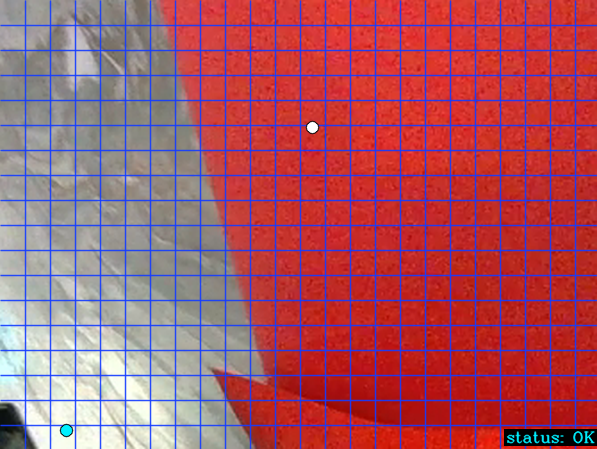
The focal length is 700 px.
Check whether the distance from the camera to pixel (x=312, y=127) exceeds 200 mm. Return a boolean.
False
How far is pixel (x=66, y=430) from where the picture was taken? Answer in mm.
269
